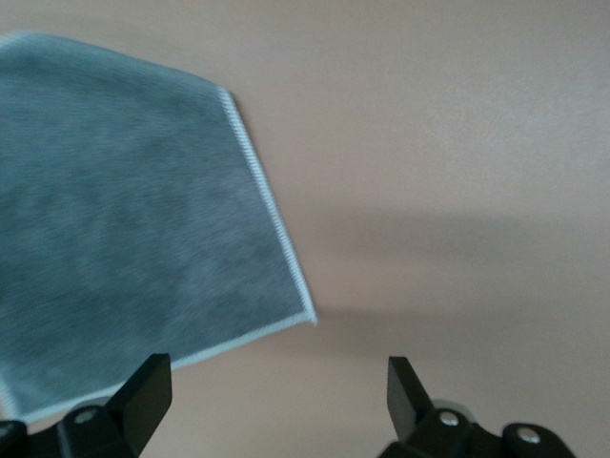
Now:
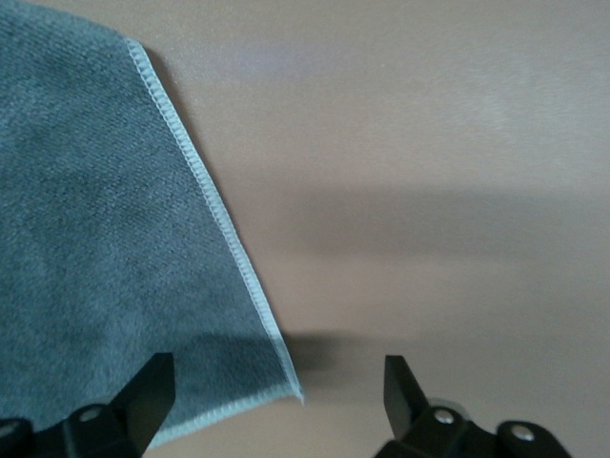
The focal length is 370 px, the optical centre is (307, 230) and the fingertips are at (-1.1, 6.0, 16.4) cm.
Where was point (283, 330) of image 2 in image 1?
[305, 275]
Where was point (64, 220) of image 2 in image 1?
[167, 197]
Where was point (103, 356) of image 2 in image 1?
[185, 289]
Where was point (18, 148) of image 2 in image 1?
[141, 151]
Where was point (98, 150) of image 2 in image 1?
[193, 153]
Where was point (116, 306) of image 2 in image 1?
[196, 255]
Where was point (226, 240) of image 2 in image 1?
[270, 214]
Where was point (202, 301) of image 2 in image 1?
[252, 254]
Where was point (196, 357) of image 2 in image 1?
[245, 292]
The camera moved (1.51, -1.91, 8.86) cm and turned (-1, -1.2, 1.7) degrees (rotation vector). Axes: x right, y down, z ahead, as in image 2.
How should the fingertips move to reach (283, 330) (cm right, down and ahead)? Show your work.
Same point in image 1: (305, 275)
Lens distortion: small
Corrected for the turn = (305, 275) rotated by (1, 1.2, -1.7) degrees = (314, 268)
Parallax in y = 268 − 330 = -62 px
Pixels from centre = 268 − 230 = 38 px
Depth = (focal length × move down − pixels from centre × move ahead) / parallax = (370 × (-1.91) − 38 × 8.86) / (-62) = (-706.7 − 336.68) / (-62) = -1043.38 / (-62) = 16.8 cm
Right of the camera = (x − centre x) × depth / focal length = (283 − 307) × 16.8 / 370 = -1.1 cm
Down from the camera = (y − centre y) × depth / focal length = (330 − 230) × 16.8 / 370 = 4.5 cm
Offset = (right, down, depth) − fingertips = (-1.1, 4.5, 16.8) − (-1.1, 6.0, 16.4) = (0.0, -1.5, 0.4) cm
Is that point where the fingertips would close? maybe
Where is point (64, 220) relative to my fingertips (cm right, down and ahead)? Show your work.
Same point in image 1: (167, 197)
Lens distortion: small
Corrected for the turn = (167, 197) rotated by (1, 1.2, -1.7) degrees = (175, 195)
Parallax in x = 175 − 64 = 111 px
Pixels from centre = 175 − 307 = -132 px
Depth = (focal length × move right − pixels from centre × move ahead) / parallax = (370 × 1.51 − (-132) × 8.86) / 111 = (558.7 − (-1169.52)) / 111 = 1728.22 / 111 = 15.6 cm
Right of the camera ≈ -10.4 cm
Down from the camera ≈ -0.4 cm
Offset = (right, down, depth) − fingertips = (-10.4, -0.4, 15.6) − (-1.1, 6.0, 16.4) = (-9.3, -6.4, -0.8) cm
Is that point where the fingertips would close? no
